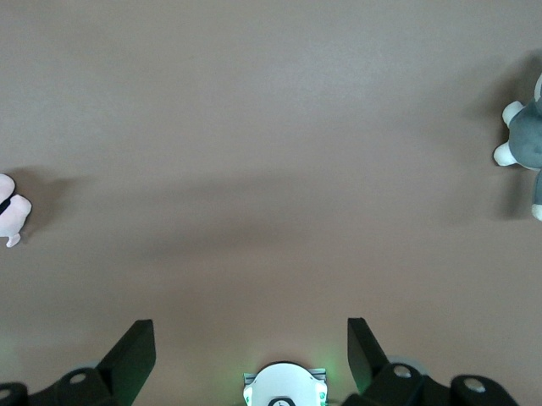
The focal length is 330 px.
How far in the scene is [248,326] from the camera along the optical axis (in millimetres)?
704

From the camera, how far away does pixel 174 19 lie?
56.1 centimetres

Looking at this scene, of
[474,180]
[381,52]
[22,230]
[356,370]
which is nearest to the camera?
[356,370]

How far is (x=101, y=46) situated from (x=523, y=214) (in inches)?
32.99

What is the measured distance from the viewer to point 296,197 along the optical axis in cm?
62.9

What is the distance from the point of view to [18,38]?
0.581m

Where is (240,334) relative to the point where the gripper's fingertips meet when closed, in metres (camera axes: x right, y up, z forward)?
(-0.059, -0.223, 0.546)

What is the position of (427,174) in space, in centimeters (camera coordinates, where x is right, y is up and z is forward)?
(28.6, 5.5, 60.6)

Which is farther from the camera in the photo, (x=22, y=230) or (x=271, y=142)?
(x=22, y=230)

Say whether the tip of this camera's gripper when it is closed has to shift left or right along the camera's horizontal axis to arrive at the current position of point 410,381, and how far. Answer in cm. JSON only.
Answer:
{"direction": "right", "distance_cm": 5.3}

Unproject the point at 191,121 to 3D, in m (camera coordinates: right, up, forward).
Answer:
(-0.150, 0.153, 0.603)

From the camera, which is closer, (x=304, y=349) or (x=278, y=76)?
(x=278, y=76)

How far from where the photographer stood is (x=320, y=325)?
0.694 metres

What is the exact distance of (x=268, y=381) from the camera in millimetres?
696

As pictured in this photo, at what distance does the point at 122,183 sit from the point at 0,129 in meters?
0.251

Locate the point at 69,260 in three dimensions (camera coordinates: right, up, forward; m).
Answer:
(-0.428, -0.118, 0.685)

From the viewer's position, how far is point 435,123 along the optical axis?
1.912 feet

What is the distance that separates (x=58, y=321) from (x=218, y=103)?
1.966 ft

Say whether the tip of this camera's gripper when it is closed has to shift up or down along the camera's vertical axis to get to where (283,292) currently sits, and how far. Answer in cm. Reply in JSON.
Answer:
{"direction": "down", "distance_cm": 12.3}

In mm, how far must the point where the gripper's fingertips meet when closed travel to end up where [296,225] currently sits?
483

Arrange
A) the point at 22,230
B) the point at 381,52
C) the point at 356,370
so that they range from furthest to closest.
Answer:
the point at 22,230
the point at 381,52
the point at 356,370

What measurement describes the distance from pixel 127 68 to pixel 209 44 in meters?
0.156

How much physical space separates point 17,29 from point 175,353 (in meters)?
0.703

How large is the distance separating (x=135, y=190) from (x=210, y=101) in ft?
0.750

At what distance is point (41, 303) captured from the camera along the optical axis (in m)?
0.714

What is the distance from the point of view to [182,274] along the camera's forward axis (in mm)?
681

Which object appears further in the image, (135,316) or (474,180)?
(135,316)
